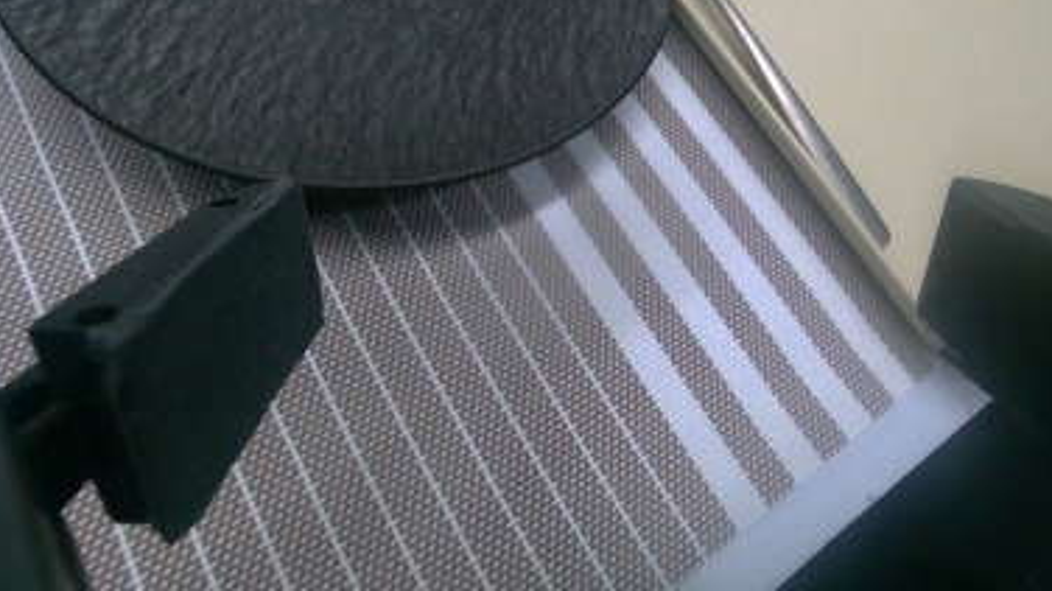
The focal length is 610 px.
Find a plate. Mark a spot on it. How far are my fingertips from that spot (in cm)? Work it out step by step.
Where the fingertips would meet: pixel (609, 228), depth ≈ 10.8 cm
Plate: pixel (337, 32), depth ≈ 18.6 cm
Forward = object depth - fingertip depth = 18.6 - 10.8 = 7.8 cm
Right of the fingertips ≈ -8.0 cm
Down from the fingertips ≈ -6.4 cm
Straight-line distance = sqrt(forward^2 + right^2 + down^2) = sqrt(7.8^2 + (-8.0)^2 + (-6.4)^2) = 12.9 cm
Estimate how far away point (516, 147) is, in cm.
17.4
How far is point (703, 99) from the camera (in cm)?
22.3
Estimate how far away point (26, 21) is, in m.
0.159
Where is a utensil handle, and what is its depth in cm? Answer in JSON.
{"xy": [787, 99], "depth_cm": 22.7}
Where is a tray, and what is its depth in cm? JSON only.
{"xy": [969, 46], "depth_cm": 25.9}
